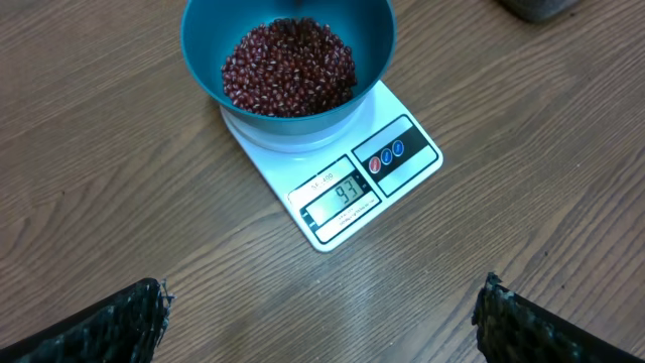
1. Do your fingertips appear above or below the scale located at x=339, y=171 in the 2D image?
In the 2D image, the fingertips are below the scale located at x=339, y=171.
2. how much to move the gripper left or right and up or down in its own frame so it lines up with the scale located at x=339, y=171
To line the gripper up with the scale located at x=339, y=171 in its own frame, it should move 0.014 m to the right and 0.052 m down.
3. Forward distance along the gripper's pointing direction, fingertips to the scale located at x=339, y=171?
0.206 m forward.
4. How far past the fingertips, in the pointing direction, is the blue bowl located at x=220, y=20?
Approximately 0.252 m.
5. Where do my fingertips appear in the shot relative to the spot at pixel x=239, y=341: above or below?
In the shot, the fingertips are above the spot at pixel x=239, y=341.
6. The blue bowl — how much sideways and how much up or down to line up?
Approximately 0.092 m to the left and 0.074 m up.
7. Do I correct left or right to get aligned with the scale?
right
